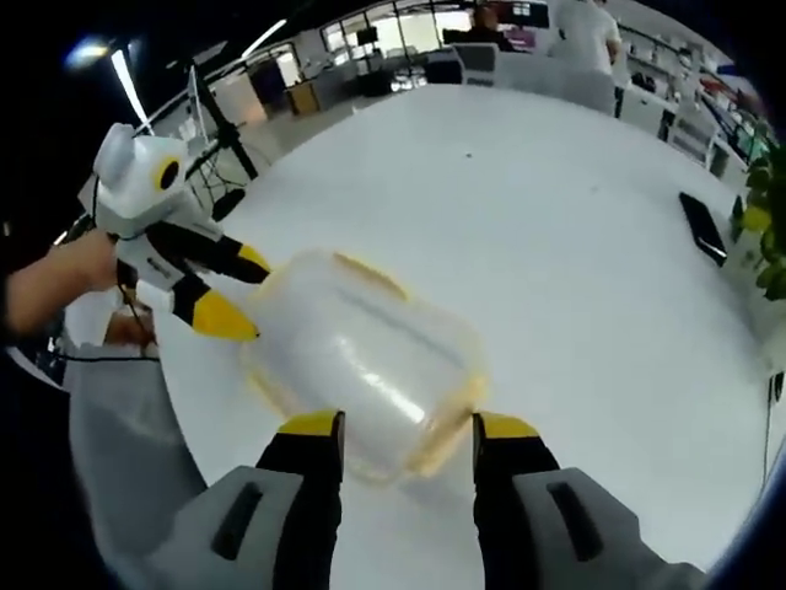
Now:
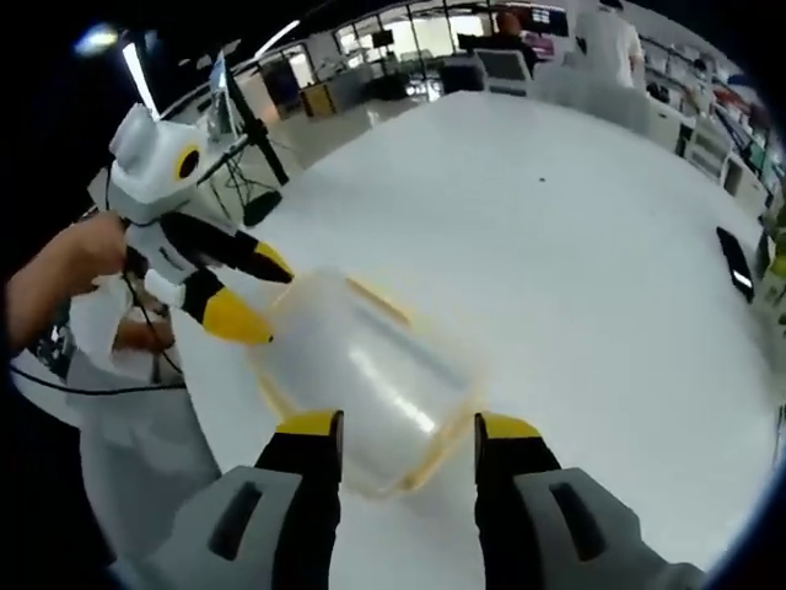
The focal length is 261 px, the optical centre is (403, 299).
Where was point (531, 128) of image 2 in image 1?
[478, 112]
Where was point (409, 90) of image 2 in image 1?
[394, 86]
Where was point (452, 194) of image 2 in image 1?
[378, 177]
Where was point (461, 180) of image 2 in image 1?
[390, 164]
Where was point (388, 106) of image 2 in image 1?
[372, 102]
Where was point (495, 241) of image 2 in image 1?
[403, 213]
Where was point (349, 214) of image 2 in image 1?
[292, 203]
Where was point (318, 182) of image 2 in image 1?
[276, 178]
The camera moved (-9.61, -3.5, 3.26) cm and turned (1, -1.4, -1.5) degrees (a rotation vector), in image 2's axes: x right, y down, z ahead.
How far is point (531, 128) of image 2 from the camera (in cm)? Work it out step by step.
In image 1: (478, 112)
Lens distortion: too large to triangulate
Depth by eye ≈ 46.7 cm
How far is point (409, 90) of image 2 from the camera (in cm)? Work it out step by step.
In image 1: (394, 86)
Lens distortion: too large to triangulate
Depth by eye ≈ 364.1 cm
